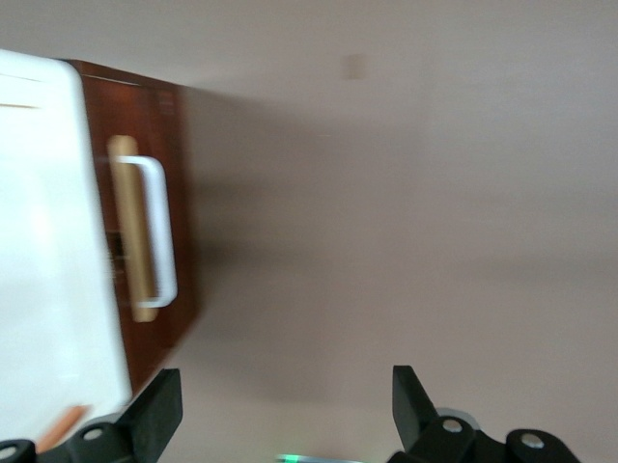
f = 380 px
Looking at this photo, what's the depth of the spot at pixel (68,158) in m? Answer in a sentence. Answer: Looking through the camera, the spot at pixel (68,158) is about 0.309 meters away.
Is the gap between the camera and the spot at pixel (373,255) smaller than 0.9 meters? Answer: yes
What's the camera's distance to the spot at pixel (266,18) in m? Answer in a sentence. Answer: The picture puts the spot at pixel (266,18) at a depth of 0.462 meters.
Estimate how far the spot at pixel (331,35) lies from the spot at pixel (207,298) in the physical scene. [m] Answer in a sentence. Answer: The actual distance between the spot at pixel (207,298) and the spot at pixel (331,35) is close to 0.417 meters.
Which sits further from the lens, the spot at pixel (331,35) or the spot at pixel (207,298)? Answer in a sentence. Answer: Comparing the spot at pixel (207,298) with the spot at pixel (331,35), the object at greater depth is the spot at pixel (207,298).
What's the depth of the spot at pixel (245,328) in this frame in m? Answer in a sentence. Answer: The spot at pixel (245,328) is at a depth of 0.602 meters.
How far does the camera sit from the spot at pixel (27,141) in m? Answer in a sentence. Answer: The spot at pixel (27,141) lies at roughly 0.272 meters from the camera.
